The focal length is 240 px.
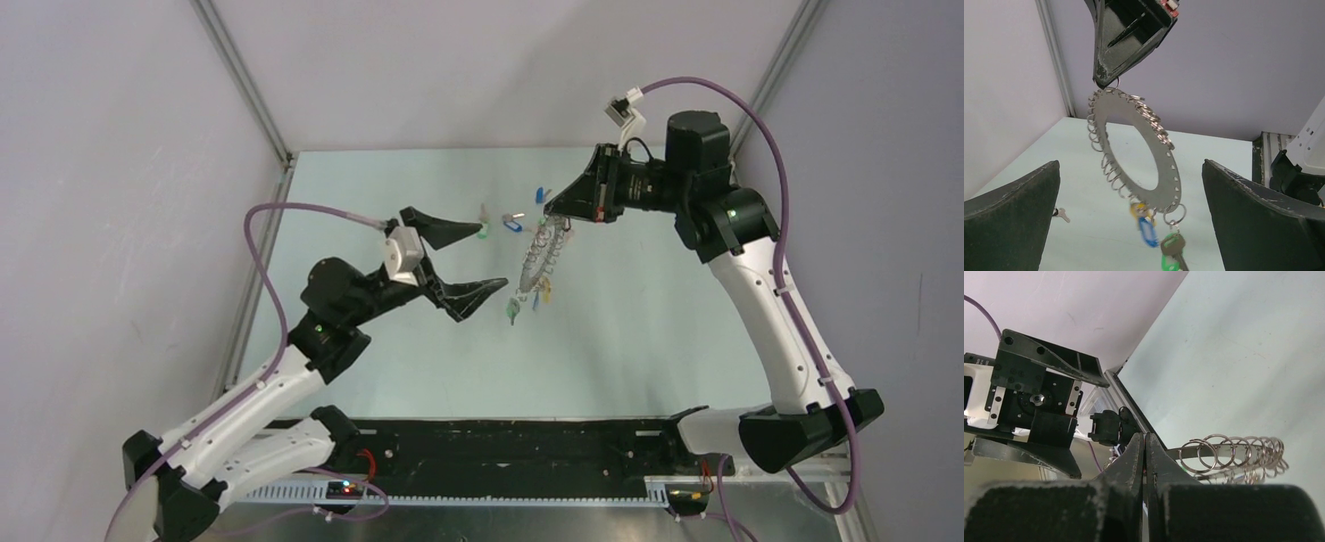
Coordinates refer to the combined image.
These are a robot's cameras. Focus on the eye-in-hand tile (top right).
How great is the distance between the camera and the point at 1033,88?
809 mm

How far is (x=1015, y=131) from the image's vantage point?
29.99 inches

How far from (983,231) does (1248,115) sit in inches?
31.71

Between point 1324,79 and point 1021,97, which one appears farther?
point 1021,97

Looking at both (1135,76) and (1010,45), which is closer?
(1010,45)

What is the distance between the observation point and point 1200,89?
2.560 feet

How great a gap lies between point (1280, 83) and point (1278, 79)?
1.3 centimetres

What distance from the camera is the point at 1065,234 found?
530 mm

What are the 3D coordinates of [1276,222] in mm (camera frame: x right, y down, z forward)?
(40, 26, 75)

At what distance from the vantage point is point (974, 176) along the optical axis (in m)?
0.648

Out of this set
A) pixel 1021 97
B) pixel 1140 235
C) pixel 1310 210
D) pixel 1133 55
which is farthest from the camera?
pixel 1021 97

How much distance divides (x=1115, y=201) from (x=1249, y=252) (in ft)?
1.747

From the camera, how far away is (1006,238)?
0.275 feet

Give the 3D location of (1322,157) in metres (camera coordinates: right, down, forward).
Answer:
(0.297, 0.037, 0.415)

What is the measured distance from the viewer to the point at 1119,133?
850 millimetres

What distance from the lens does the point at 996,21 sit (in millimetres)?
649

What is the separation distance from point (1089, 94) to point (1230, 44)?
1.741 ft
